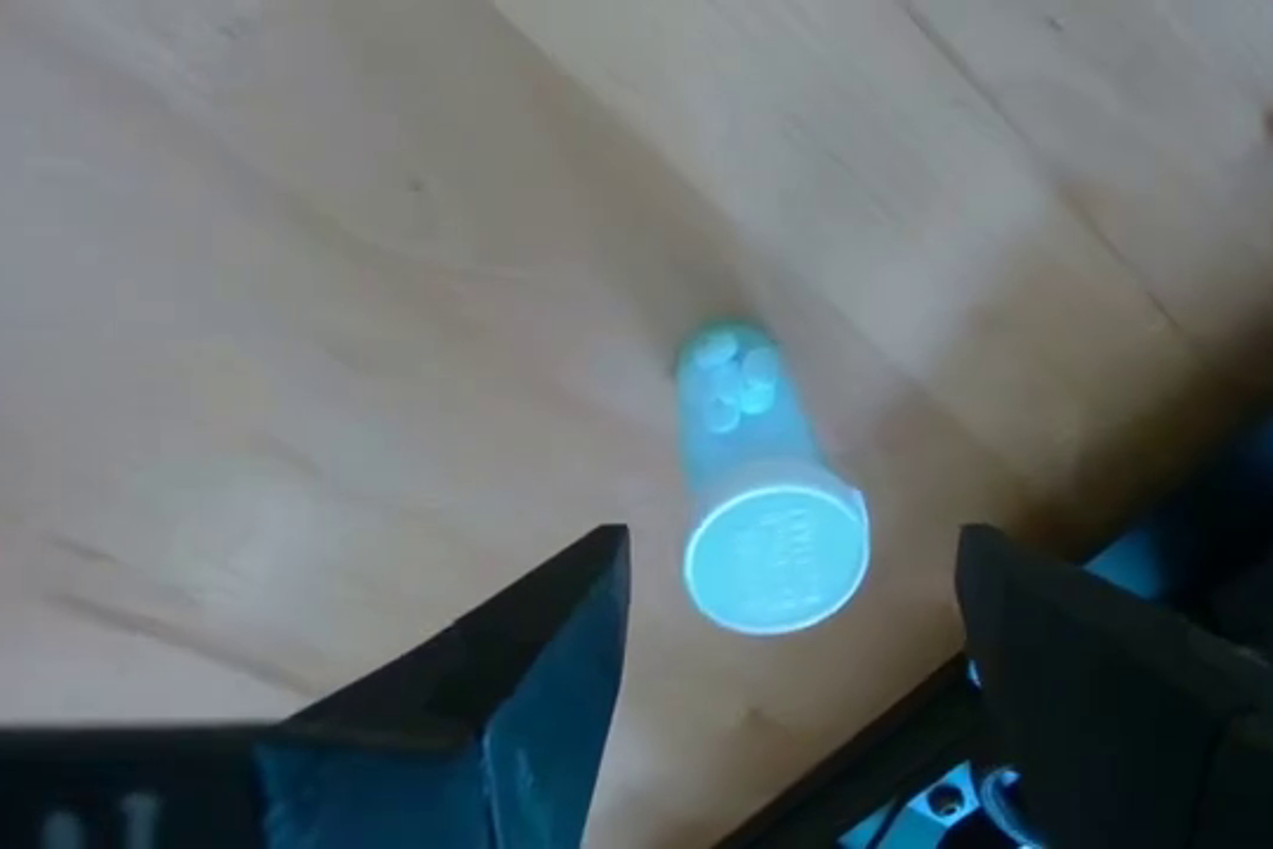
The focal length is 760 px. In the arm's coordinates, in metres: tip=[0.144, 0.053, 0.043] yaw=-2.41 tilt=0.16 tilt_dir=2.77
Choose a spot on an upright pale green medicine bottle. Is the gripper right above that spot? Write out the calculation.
Upright pale green medicine bottle: at (764, 510)
Spot straight below the gripper: (811, 534)
Gap right in the picture ≈ -0.007 m
Gap up in the picture ≈ 0.005 m
Picture right, in the arm's axes = (cos(yaw), sin(yaw)) = (cos(-2.41), sin(-2.41)) = (-0.744, -0.668)
Picture up, in the arm's axes = (-sin(yaw), cos(yaw)) = (0.668, -0.744)
Move = gap right × picture right + gap up × picture up = -0.007 × (-0.744, -0.668) + 0.005 × (0.668, -0.744) = (0.009, 0.001) m
New position = tip + move = (0.144, 0.053) + (0.009, 0.001) = (0.153, 0.054) m
Distance to move = √(0.009² + 0.001²) = 0.009 m
Lined up (within 0.02 m)? 0.009 < 0.02, so yes
